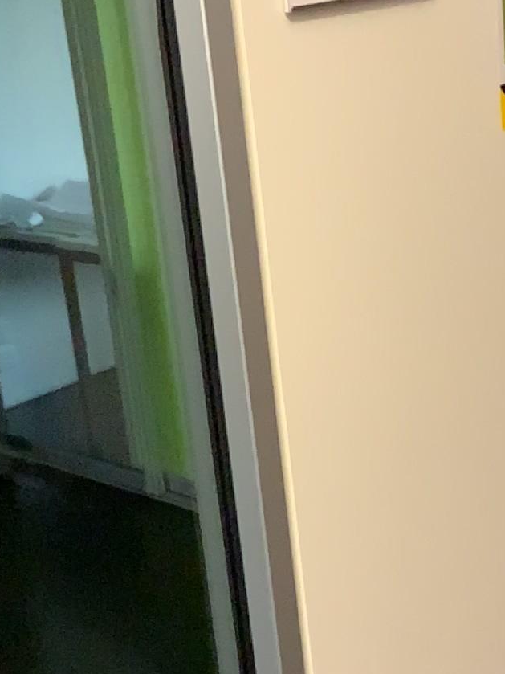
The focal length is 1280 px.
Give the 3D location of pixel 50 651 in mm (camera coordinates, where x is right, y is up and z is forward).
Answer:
(-476, -744, 3073)

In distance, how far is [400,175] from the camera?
126cm

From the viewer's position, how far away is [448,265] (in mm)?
1334

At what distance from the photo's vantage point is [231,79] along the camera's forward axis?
42.3 inches

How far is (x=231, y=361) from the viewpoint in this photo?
3.74ft

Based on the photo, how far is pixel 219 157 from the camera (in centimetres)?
109

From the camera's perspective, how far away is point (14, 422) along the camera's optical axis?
14.3 ft

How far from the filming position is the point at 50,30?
4.40 meters

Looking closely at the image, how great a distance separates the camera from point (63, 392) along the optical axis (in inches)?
175

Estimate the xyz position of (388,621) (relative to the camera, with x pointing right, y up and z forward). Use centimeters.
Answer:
(14, -30, 135)

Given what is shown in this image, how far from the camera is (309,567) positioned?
1243mm

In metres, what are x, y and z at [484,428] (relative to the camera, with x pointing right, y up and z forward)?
(0.26, -0.10, 1.42)
